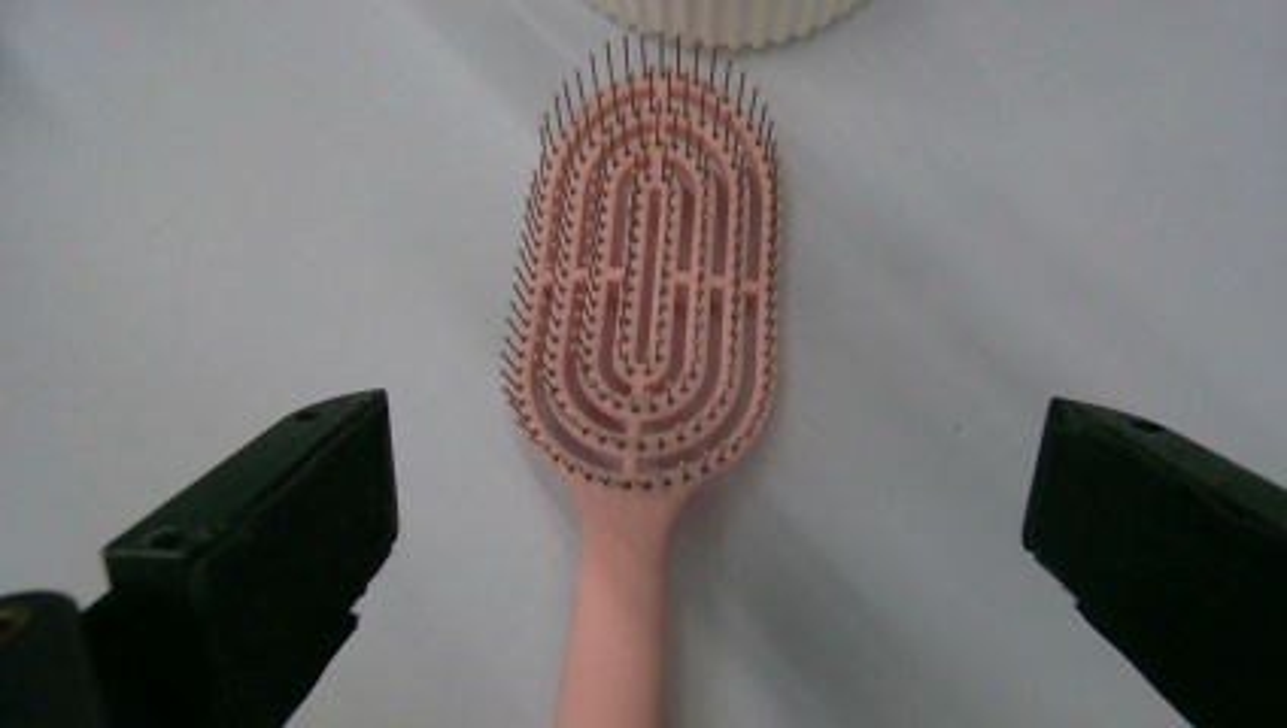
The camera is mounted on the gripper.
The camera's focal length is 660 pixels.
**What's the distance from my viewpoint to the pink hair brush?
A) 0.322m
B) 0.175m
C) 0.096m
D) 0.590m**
B

